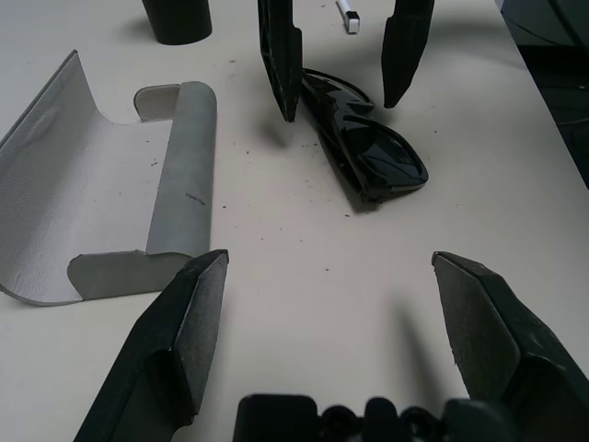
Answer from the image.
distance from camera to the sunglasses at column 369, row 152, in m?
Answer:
Roughly 0.193 m.
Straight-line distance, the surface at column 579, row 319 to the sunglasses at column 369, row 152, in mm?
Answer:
Roughly 117 mm.
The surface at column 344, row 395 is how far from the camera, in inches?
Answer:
Roughly 4.9 in.
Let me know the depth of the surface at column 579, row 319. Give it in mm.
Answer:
Roughly 138 mm.
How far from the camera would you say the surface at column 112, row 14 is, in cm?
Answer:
Roughly 44.6 cm.
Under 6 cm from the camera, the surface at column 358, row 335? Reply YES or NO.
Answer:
NO.
